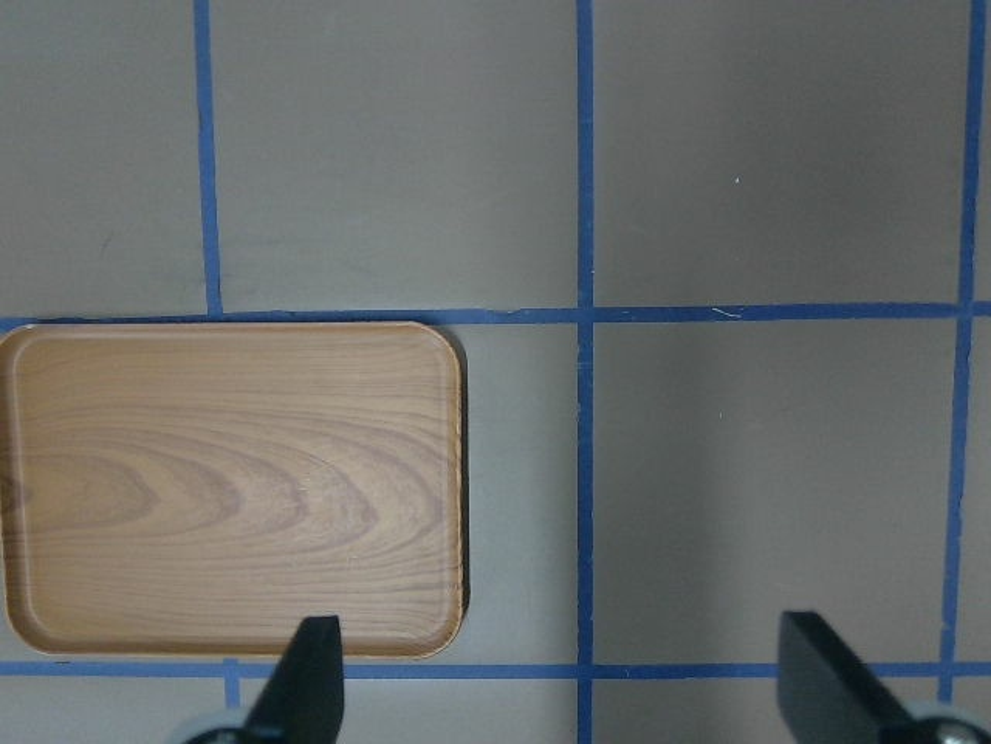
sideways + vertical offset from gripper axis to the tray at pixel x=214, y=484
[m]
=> left: 0.207 metres; down: 0.052 metres
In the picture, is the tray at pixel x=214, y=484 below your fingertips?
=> no
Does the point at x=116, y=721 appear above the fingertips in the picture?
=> no
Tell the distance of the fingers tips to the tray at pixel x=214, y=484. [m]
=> 0.383 metres
